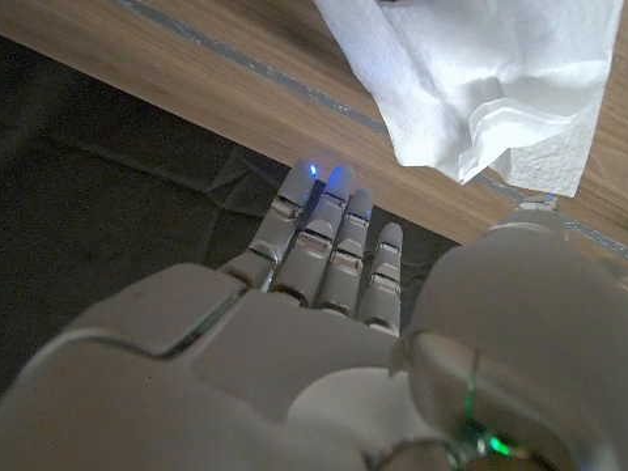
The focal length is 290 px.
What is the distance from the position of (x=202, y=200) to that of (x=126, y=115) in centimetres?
16.9

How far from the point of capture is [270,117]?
342 millimetres

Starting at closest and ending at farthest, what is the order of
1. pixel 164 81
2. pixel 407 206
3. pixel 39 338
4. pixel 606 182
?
pixel 606 182 < pixel 164 81 < pixel 407 206 < pixel 39 338

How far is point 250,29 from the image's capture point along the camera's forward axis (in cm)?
21.4

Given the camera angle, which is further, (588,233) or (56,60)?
(56,60)

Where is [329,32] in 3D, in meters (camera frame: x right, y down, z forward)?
(0.011, -0.114, 0.181)

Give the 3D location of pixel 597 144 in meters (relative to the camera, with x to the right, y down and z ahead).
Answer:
(0.177, -0.053, 0.160)

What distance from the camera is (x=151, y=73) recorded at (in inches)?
14.71

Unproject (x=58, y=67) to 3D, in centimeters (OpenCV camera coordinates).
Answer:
(-38.6, -23.8, 52.0)

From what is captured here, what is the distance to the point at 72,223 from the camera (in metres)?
0.515

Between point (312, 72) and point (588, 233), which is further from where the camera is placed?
point (588, 233)

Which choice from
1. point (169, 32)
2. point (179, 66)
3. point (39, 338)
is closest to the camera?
point (169, 32)

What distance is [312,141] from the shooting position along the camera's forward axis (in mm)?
360

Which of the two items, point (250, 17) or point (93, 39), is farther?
point (93, 39)

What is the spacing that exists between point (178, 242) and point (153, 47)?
283 mm

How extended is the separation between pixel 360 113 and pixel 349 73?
0.045m

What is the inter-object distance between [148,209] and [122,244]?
0.063m

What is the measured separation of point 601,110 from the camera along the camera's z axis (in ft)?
0.452

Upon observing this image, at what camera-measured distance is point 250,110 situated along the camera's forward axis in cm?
34.7

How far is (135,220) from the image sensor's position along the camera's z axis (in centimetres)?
51.7

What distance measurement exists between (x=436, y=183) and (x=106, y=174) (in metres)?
0.507

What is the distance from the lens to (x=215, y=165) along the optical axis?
524 millimetres

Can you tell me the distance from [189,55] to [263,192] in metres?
0.251
